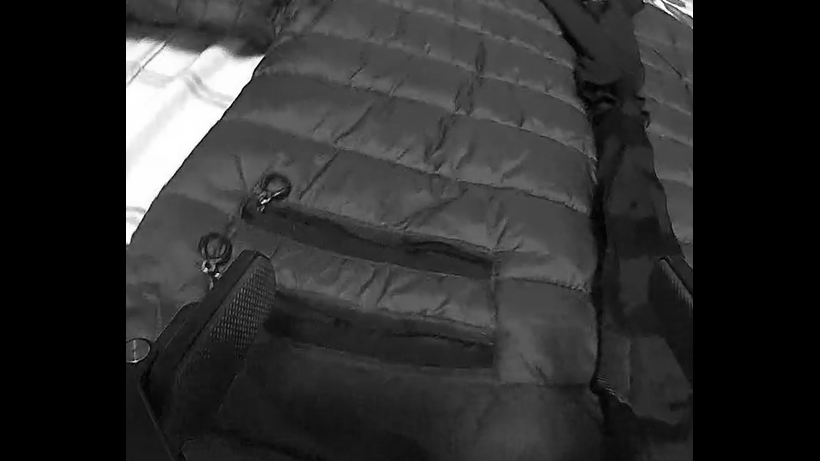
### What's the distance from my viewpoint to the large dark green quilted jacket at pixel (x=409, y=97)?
0.239m.

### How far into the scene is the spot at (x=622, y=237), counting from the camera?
0.206m.

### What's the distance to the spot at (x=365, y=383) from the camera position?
0.146m.

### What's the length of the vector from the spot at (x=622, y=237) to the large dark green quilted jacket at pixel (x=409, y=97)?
0.136m.

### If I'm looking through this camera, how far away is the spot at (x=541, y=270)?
0.185m.

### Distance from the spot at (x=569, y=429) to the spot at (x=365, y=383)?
0.072m.

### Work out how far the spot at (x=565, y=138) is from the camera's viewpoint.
0.242m.

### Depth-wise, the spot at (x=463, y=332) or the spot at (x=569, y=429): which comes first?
The spot at (x=569, y=429).

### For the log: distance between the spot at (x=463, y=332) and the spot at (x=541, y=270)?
0.046m.

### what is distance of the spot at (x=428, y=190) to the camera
0.204m.

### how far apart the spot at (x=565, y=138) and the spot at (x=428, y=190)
0.095m.

